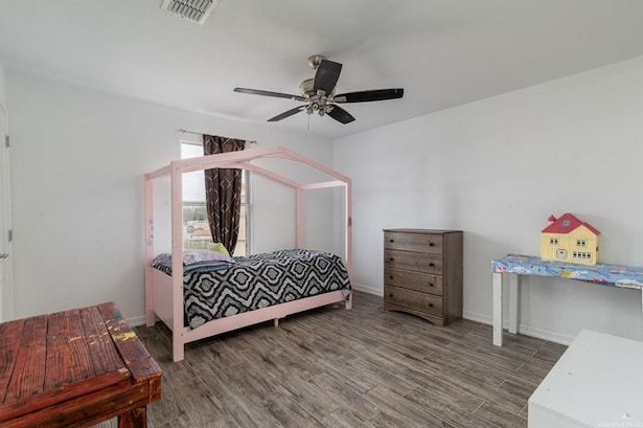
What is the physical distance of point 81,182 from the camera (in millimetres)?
3072

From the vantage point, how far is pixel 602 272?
7.56ft

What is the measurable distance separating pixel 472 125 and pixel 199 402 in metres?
3.74

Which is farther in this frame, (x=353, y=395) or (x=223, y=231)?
(x=223, y=231)

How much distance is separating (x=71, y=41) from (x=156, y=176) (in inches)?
49.8

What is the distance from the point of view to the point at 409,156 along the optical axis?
413 cm

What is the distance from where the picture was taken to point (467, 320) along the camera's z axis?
3.50 m

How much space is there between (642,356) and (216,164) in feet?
9.99

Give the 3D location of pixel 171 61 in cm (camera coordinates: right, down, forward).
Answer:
(-122, -124, 248)

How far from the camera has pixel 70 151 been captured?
301cm

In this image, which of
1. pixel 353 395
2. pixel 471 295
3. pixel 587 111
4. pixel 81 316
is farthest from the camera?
pixel 471 295

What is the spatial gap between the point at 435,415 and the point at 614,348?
105 cm

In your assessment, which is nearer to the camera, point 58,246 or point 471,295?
point 58,246

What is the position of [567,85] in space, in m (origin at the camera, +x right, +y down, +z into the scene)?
(2.30, -1.20, 2.82)

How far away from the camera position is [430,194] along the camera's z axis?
3.91 meters

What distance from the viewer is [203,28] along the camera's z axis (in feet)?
6.73

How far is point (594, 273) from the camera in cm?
233

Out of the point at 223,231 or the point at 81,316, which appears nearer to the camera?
the point at 81,316

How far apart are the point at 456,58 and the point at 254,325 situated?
3.25m

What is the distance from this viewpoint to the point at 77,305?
119 inches

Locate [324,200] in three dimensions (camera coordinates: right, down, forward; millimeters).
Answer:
(54, -230, 5118)

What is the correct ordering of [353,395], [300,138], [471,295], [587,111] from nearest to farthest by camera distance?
[353,395] → [587,111] → [471,295] → [300,138]

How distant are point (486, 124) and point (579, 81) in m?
0.83
